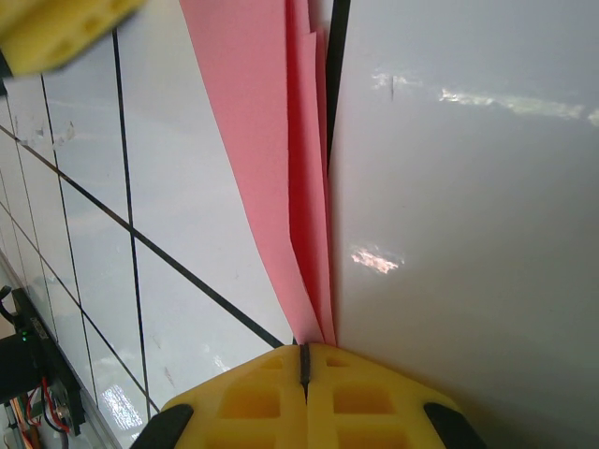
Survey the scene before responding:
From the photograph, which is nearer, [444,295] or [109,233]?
[444,295]

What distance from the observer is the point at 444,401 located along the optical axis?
65 mm

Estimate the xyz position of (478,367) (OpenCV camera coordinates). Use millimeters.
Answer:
(32, 24, 65)

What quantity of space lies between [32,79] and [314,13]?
0.711 feet

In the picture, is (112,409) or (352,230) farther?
(112,409)

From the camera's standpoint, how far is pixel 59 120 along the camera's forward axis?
0.641 feet

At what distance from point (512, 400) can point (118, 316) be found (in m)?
0.198

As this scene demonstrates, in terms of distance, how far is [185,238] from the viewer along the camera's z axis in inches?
5.00

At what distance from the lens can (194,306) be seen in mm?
135

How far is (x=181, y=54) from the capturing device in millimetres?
104

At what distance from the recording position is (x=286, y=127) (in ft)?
0.264

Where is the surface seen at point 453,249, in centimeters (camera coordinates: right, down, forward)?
(2.6, 0.4, 6.3)

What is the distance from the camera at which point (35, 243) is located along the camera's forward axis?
0.326 m

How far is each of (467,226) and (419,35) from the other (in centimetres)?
3.2

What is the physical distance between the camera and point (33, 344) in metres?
0.385

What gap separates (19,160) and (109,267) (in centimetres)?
17.2

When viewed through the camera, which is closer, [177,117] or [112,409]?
[177,117]

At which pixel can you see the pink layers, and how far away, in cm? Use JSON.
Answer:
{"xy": [271, 140], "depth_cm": 8.5}
